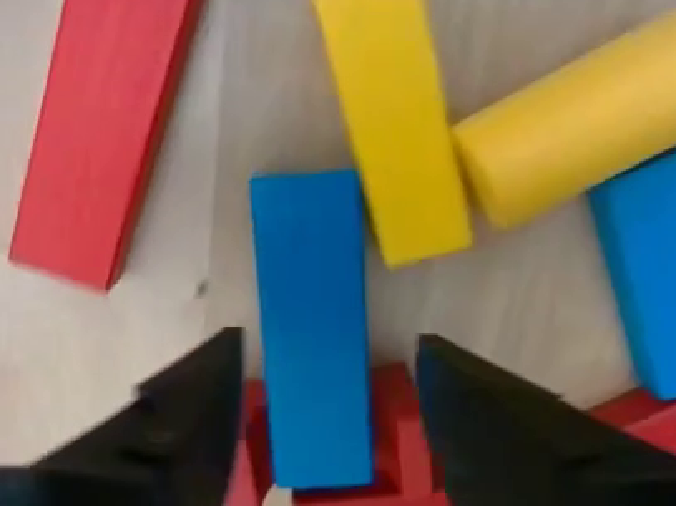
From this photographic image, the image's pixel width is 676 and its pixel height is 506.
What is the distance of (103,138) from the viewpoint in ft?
0.439

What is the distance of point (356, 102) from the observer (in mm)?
137

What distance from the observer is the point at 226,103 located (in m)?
0.147

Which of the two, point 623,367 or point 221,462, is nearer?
point 221,462

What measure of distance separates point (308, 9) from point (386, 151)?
0.140 feet

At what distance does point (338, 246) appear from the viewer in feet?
0.464

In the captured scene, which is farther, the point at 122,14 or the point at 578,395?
the point at 578,395

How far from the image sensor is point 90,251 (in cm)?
14.3

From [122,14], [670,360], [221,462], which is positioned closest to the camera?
[221,462]

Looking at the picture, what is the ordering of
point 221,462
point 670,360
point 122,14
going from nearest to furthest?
point 221,462 < point 122,14 < point 670,360

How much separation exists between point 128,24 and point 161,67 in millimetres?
12

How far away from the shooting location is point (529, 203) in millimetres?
138

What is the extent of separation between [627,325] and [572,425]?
0.121 m

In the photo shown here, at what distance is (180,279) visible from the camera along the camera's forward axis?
6.37 inches

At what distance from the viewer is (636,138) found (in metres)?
0.133

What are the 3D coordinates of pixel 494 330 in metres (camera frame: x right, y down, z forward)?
(0.049, 0.025, 0.175)

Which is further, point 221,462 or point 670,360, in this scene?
point 670,360

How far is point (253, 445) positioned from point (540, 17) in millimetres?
143

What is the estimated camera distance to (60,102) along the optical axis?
13.0cm

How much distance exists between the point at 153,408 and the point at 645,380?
0.167 m

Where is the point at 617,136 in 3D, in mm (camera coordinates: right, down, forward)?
(65, -27, 132)

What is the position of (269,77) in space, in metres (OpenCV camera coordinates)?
(-0.019, -0.048, 0.146)

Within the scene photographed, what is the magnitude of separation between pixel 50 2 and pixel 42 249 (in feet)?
0.215
